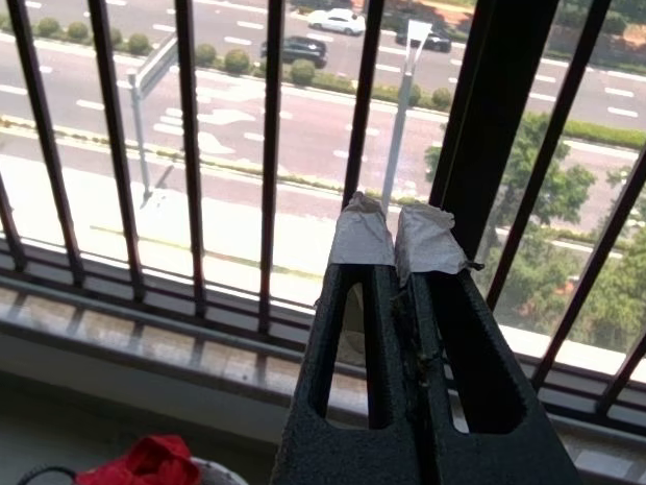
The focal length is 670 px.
In camera coordinates, the spot at 530,220 has a depth of 40 inches.
Measured point to point, the spot at 530,220 and the spot at 1,342 are 42 inches apart.
The estimated distance from the spot at 586,1 to the spot at 71,420 is 51 inches.
The actual distance between the spot at 215,43 and the spot at 294,56 is close to 4 inches.
